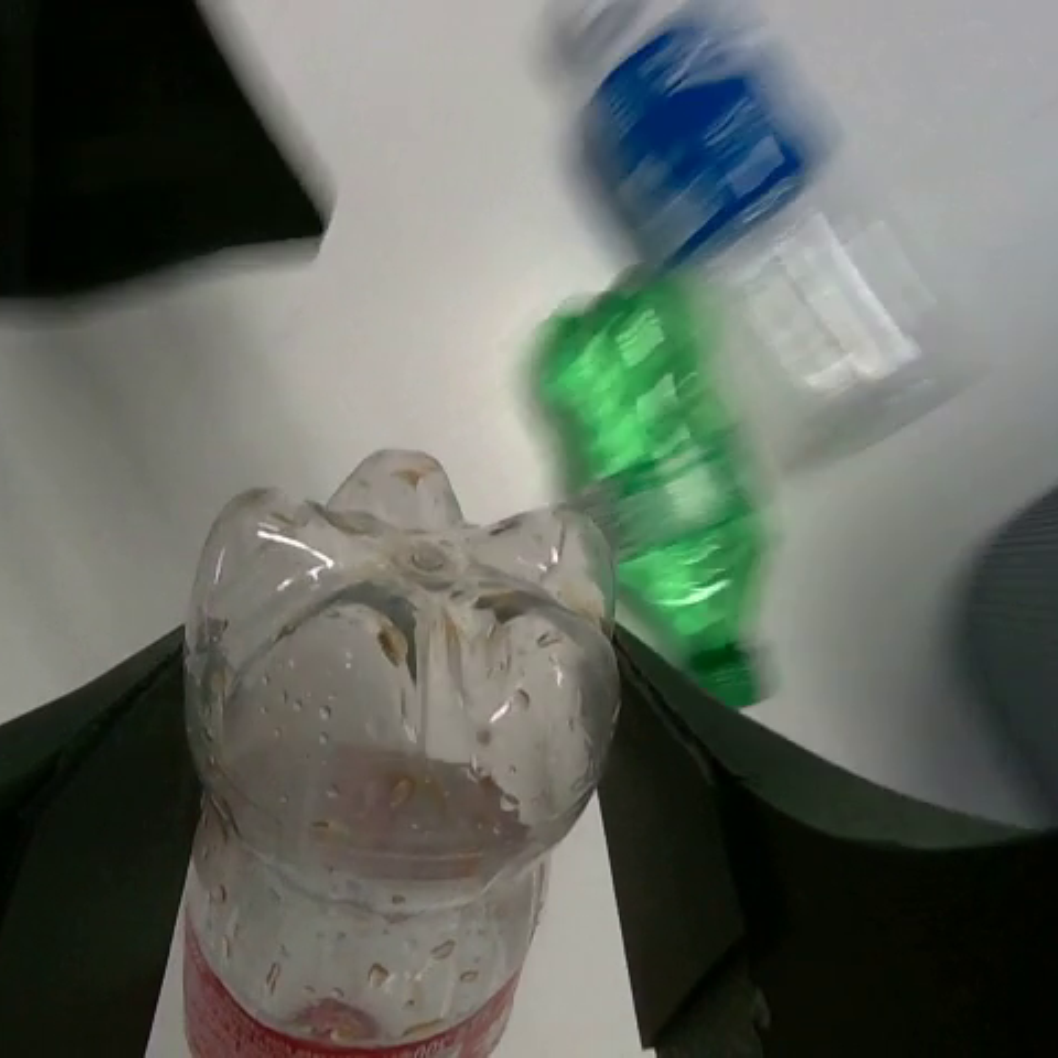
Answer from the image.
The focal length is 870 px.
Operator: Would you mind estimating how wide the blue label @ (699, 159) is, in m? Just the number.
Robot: 0.063
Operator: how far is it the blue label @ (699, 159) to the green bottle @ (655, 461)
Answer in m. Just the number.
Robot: 0.109
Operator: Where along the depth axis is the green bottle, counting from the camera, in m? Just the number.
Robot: 0.311
